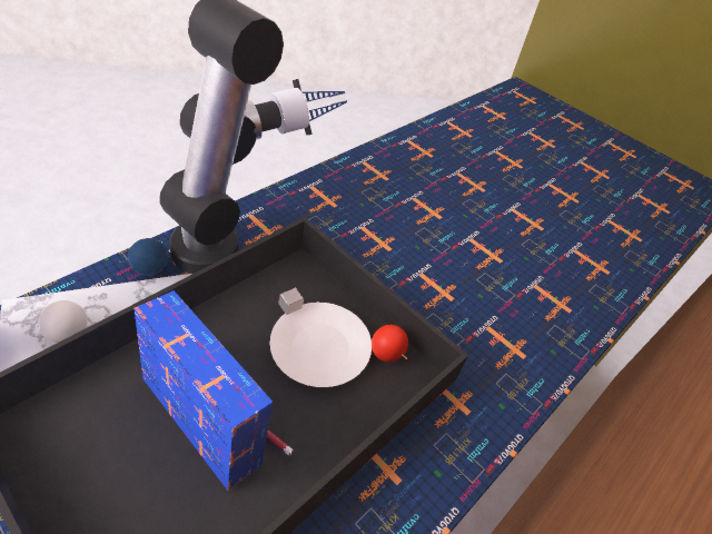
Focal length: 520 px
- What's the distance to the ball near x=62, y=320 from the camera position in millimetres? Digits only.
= 781
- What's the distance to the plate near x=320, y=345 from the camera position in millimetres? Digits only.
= 875
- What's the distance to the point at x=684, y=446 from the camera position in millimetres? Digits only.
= 383
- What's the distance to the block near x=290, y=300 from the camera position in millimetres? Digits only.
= 872
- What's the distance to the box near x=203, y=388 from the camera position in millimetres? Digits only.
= 616
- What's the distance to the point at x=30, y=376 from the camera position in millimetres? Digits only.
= 729
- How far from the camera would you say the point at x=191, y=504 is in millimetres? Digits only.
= 683
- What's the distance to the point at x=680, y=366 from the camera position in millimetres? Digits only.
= 701
